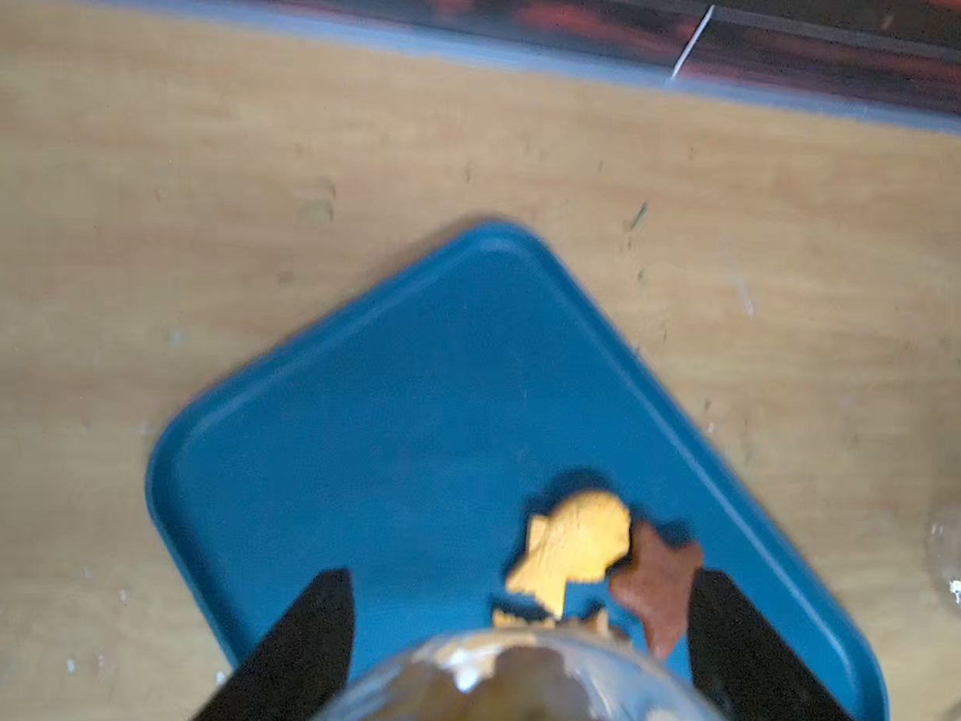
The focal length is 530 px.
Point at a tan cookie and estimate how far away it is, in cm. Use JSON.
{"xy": [579, 540], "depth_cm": 23.8}
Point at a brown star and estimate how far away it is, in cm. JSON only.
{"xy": [652, 585], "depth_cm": 23.5}
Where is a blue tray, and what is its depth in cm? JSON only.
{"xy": [380, 452], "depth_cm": 25.2}
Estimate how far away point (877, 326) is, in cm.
34.7
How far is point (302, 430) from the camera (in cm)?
24.9
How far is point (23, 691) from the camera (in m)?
0.20
